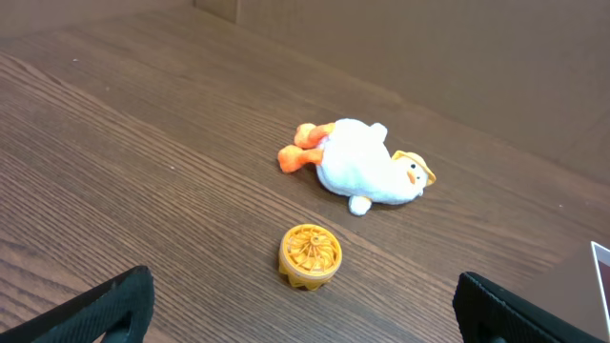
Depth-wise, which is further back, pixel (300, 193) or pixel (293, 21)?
Pixel (293, 21)
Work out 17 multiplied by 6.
102
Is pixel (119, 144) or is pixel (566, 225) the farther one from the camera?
Pixel (566, 225)
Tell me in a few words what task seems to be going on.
possibly picking up small objects from a table
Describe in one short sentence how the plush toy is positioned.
The plush toy is lying down on the wooden surface.
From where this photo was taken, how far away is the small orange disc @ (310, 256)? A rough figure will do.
25 cm
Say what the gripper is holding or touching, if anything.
nothing
